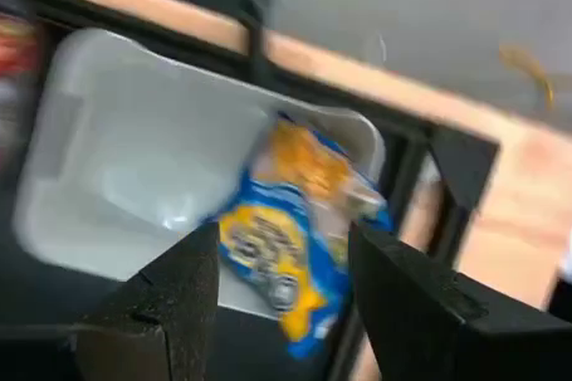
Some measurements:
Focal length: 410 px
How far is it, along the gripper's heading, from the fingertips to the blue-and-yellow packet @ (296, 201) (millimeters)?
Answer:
154
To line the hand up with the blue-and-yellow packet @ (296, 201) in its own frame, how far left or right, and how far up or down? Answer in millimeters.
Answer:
right 16 and down 58
